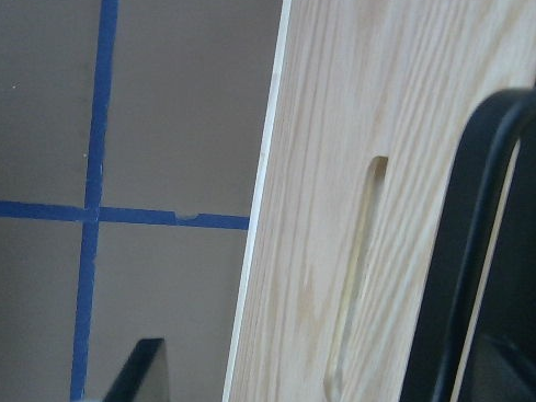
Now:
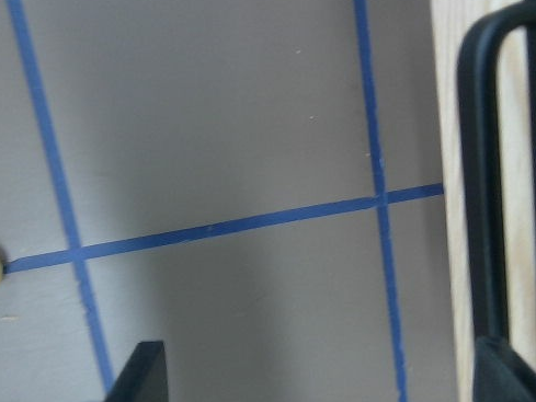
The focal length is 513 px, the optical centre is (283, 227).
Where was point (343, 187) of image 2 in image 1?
[42, 187]
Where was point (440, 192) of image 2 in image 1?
[169, 221]
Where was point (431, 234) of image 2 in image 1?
[148, 270]
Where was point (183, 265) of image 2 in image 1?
out of view
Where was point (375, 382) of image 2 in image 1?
out of view
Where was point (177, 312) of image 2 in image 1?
out of view
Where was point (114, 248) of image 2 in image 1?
out of view
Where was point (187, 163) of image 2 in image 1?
out of view
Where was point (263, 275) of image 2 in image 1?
out of view
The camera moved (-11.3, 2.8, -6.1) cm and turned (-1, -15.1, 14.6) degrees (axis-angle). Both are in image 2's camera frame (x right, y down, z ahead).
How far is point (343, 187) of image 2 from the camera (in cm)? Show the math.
Match in image 1: (42, 187)
Lens distortion: small
Without the rotation = (42, 187) rotated by (1, 15.1, -14.6) degrees = (187, 222)
Shift in x = 187 − 343 = -156 px
Pixels from centre = 187 − 283 = -96 px
Depth = (focal length × move right − pixels from centre × move ahead) / shift = (513 × (-11.3) − (-96) × (-6.1)) / (-156) = (-5796.9 − 585.6) / (-156) = -6382.5 / (-156) = 40.9 cm
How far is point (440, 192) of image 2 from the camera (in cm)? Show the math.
Match in image 1: (169, 221)
Lens distortion: small
Without the rotation = (169, 221) rotated by (1, 15.1, -14.6) degrees = (306, 224)
Shift in x = 306 − 440 = -134 px
Pixels from centre = 306 − 283 = 23 px
Depth = (focal length × move right − pixels from centre × move ahead) / shift = (513 × (-11.3) − 23 × (-6.1)) / (-134) = (-5796.9 − (-140.3)) / (-134) = -5656.6 / (-134) = 42.2 cm
